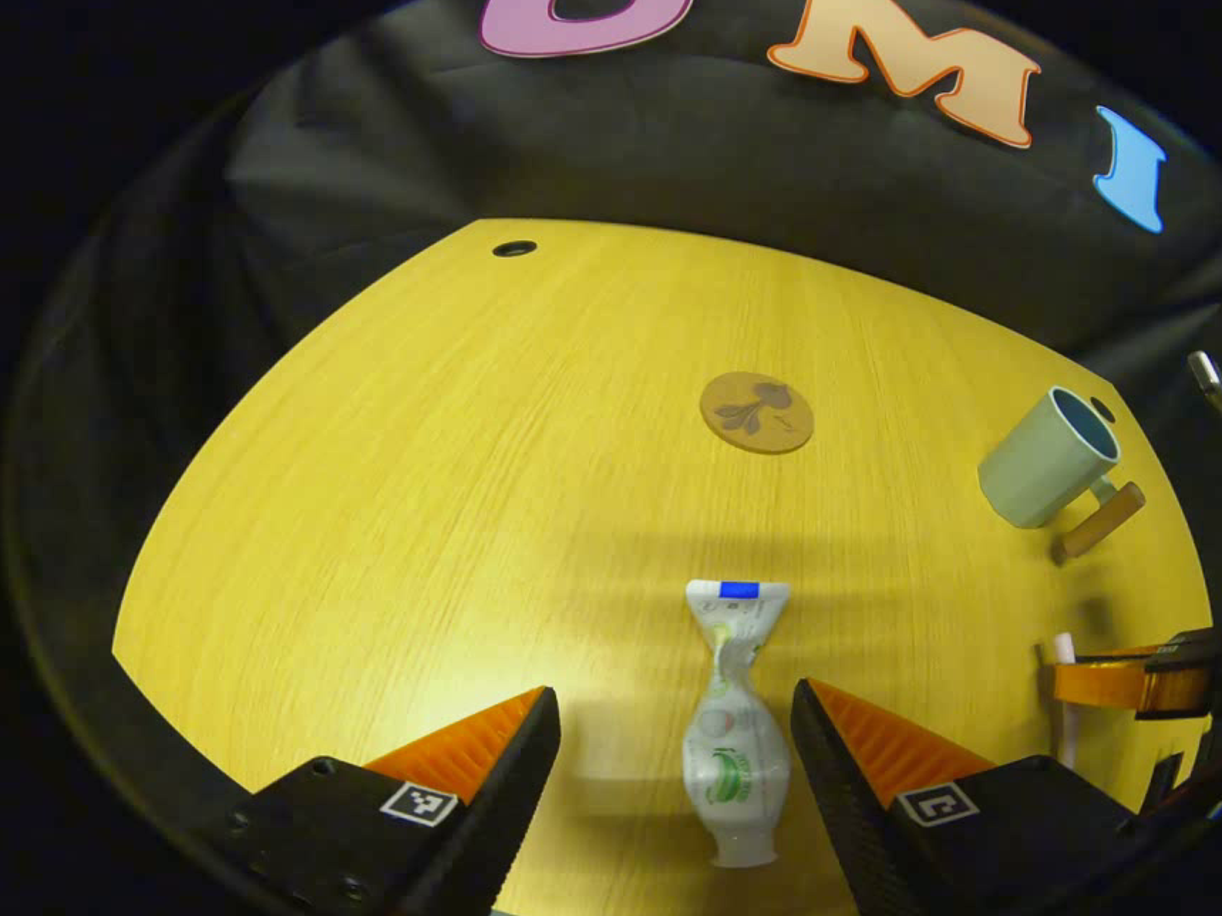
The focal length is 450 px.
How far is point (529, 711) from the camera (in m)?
0.119
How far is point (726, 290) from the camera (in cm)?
40.7
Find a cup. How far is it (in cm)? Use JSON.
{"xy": [1050, 464], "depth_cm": 23.3}
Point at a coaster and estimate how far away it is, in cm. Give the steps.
Pixel: (758, 414)
Edge pixels: (700, 401), (813, 424)
Size in the image = √((813 − 700)² + (424 − 401)²) = 115 px
Physical size ≈ 8.1 cm
Distance from the camera = focal length × physical size / size in the image = 450 × 8.1 / 115 = 31.7 cm
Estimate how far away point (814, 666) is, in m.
0.209
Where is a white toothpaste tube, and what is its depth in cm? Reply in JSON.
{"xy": [740, 613], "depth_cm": 19.7}
